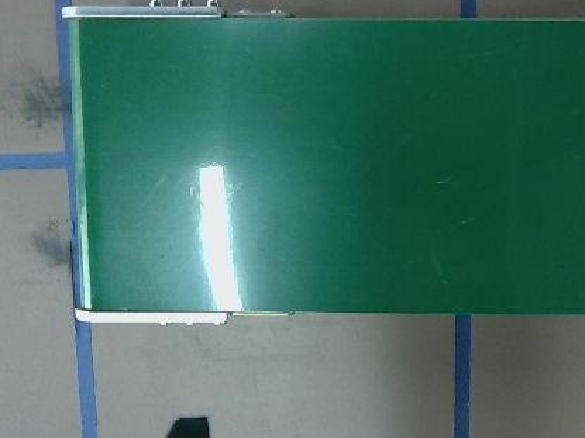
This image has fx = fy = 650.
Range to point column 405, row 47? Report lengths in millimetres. 317 mm
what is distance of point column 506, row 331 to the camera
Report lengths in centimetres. 40.3 cm
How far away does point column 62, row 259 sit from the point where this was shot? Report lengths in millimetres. 428 mm
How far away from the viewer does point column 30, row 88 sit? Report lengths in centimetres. 41.2 cm
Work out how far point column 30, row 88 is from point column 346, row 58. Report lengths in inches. 8.2 in
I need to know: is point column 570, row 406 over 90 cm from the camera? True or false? False
